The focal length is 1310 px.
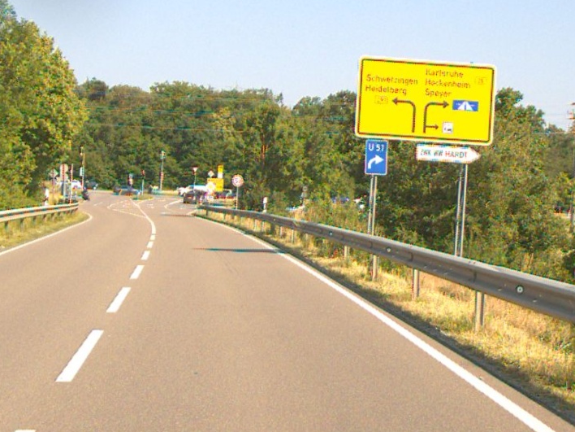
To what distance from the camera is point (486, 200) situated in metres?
36.2

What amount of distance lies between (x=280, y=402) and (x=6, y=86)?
4991 centimetres

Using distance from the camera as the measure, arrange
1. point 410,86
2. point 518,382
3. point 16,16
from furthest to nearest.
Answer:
point 16,16, point 410,86, point 518,382

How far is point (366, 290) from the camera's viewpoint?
20.0m

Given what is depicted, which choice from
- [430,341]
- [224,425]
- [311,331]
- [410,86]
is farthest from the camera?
[410,86]

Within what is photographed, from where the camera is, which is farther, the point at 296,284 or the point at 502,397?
the point at 296,284

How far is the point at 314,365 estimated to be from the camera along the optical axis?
11.4 m

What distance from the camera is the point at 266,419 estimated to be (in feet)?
28.5

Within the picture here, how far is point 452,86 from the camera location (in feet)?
99.2

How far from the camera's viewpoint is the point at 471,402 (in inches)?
371

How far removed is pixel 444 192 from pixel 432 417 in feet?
99.3

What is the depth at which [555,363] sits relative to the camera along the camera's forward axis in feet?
37.1

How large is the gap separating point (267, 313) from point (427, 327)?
2383 millimetres

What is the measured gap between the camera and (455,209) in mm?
36226

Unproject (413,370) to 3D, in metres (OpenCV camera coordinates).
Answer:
(1.07, 1.24, 11.13)

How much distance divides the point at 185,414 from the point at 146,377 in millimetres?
1718

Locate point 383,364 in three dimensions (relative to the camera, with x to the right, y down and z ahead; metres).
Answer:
(0.85, 1.24, 11.59)

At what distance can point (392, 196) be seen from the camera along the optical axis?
40.7m

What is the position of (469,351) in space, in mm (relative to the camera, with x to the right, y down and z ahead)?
(1743, 1238, 12615)

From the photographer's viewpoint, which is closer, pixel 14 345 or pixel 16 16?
pixel 14 345

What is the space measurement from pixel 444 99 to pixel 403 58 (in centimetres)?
131

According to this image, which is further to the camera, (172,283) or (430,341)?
(172,283)

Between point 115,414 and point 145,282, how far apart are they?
40.5 ft
